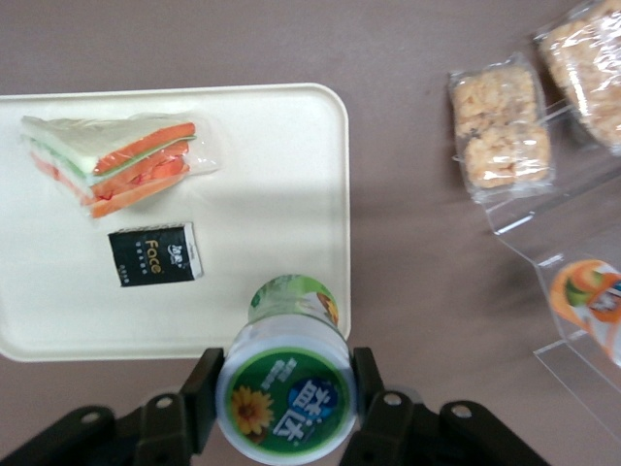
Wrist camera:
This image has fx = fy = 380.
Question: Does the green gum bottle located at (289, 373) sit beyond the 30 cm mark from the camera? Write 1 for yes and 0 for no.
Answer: 0

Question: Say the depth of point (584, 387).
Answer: 41.4 cm

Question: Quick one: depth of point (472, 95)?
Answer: 30.7 cm

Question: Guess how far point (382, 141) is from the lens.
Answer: 34.5 cm

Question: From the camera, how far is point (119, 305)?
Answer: 39.1 cm

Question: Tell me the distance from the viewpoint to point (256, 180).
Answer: 35.4 cm

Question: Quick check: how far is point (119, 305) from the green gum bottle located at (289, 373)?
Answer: 32.3 cm

